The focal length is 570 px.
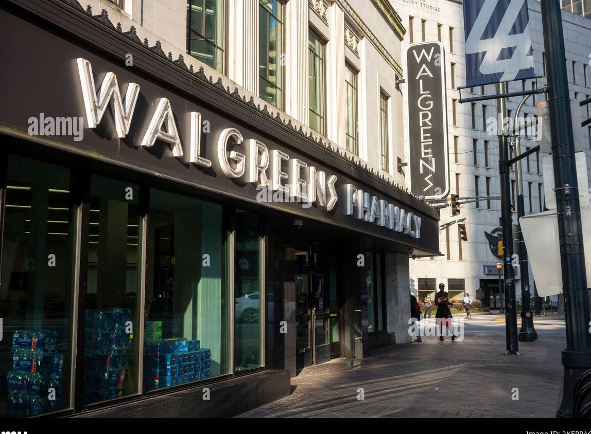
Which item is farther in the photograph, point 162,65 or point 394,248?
point 394,248

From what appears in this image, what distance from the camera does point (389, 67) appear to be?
62.9 ft

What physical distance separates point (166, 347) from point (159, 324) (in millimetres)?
335

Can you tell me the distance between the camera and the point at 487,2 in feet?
41.1

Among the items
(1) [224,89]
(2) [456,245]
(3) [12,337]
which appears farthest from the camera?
(2) [456,245]

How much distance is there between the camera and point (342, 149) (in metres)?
13.7

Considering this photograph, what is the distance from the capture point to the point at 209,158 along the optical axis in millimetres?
7691

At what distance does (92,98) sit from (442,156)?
1481 cm

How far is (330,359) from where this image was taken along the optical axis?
14.6 metres

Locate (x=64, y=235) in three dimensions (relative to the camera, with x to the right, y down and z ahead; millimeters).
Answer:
(-2562, 208, 6298)

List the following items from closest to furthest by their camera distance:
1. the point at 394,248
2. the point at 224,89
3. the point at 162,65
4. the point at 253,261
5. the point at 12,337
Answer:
the point at 12,337
the point at 162,65
the point at 224,89
the point at 253,261
the point at 394,248

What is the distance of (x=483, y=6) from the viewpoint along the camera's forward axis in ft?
41.0

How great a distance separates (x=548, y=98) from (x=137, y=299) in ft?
19.8

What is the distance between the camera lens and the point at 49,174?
20.3 ft

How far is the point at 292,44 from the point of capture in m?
12.0

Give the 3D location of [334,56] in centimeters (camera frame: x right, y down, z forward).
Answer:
(95, -395, 1414)

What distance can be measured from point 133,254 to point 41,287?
4.75 ft

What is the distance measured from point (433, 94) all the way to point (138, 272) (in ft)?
46.8

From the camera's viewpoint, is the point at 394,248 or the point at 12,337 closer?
the point at 12,337

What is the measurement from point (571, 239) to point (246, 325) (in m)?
5.15

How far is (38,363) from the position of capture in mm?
5941

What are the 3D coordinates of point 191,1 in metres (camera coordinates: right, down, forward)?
(-1.62, -3.36, 8.91)

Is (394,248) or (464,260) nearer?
(394,248)
